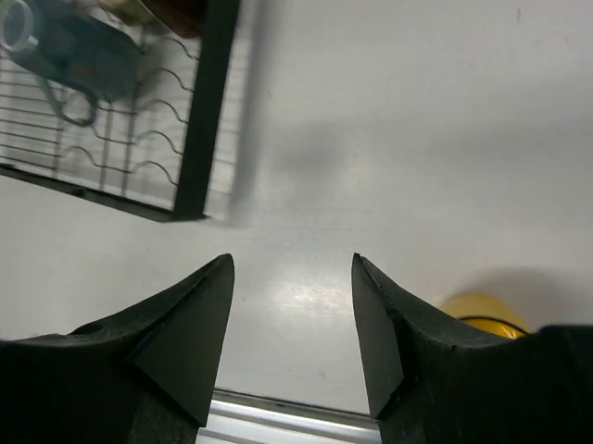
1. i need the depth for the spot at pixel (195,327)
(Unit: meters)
0.102
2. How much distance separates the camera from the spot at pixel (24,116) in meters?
0.518
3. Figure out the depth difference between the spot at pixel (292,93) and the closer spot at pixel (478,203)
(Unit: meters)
0.061
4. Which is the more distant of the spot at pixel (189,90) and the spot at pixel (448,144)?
spot at pixel (189,90)
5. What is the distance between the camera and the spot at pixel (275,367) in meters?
0.401
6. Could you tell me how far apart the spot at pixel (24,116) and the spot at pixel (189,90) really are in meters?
0.294
